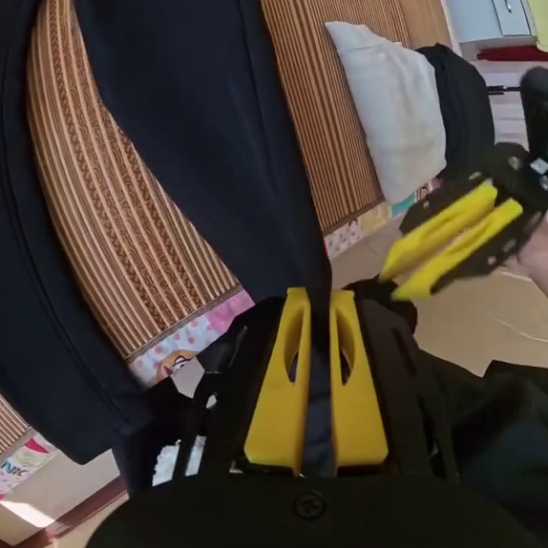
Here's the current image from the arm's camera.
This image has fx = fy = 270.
Q: The spot at (361, 434) — depth?
A: The depth is 0.059 m.
Q: When you look at this picture and think about how far things are from the camera, which would you say is nearer, the spot at (204, 527) or the spot at (263, 333)?
A: The spot at (204, 527), I think.
Q: Please compute the straight-line distance between the spot at (204, 527) and the spot at (181, 501).
A: Close to 0.008 m.
